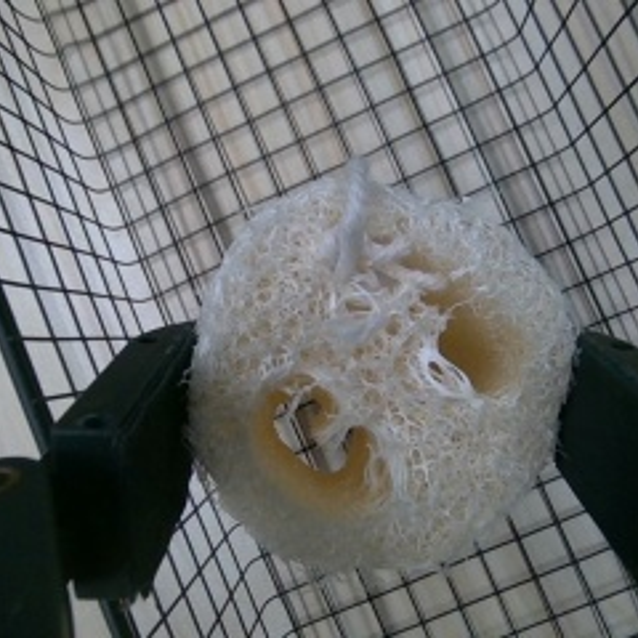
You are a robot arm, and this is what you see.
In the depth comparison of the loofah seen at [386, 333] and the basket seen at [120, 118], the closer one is the loofah.
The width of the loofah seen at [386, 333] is 0.05 m.
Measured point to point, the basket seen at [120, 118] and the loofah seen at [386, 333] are 0.16 m apart.
